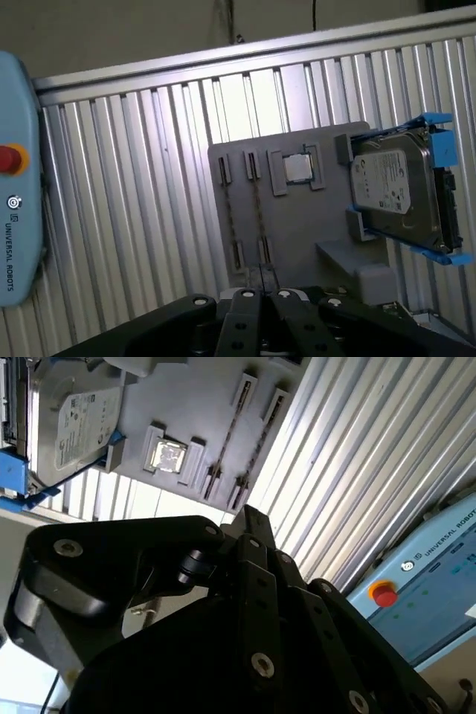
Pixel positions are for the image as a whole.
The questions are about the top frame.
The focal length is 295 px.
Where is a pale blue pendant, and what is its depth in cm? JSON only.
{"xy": [15, 224], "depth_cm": 33.5}
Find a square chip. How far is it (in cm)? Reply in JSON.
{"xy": [299, 169], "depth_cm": 35.9}
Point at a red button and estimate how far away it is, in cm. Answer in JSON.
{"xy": [9, 158], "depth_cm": 31.5}
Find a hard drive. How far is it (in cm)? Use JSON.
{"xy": [394, 187], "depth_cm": 27.0}
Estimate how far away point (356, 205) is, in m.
0.357
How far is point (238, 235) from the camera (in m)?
0.368
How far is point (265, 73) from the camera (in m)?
0.371
